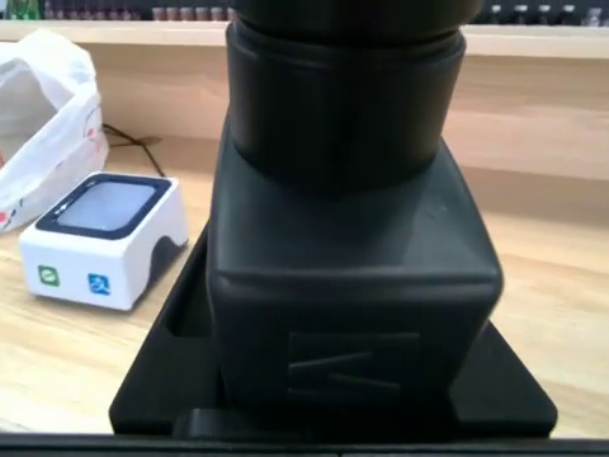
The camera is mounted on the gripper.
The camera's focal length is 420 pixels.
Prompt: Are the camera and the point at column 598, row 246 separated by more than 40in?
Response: No

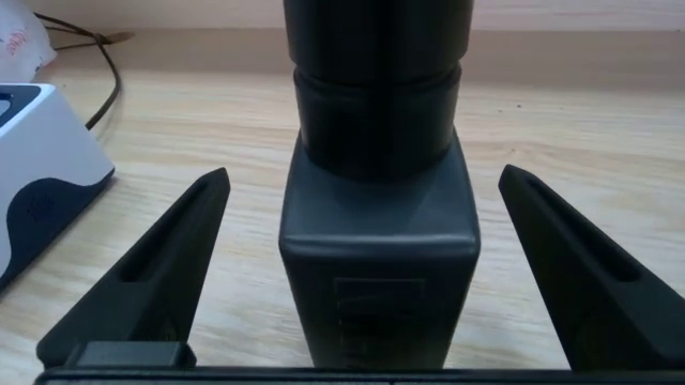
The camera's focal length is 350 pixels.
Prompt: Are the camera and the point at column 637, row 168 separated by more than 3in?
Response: Yes

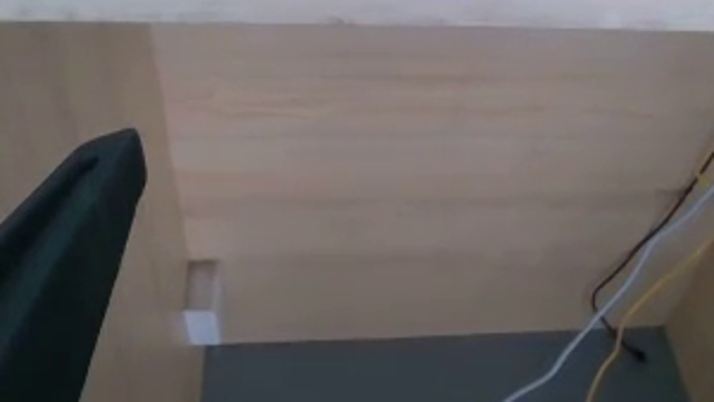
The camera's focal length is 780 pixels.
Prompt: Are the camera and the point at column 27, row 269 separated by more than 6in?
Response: No

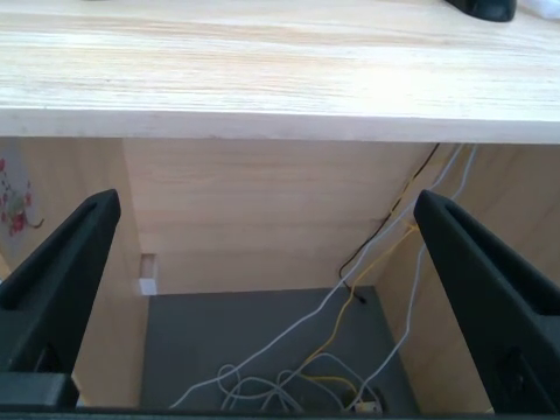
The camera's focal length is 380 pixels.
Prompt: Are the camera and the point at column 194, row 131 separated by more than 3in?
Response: Yes

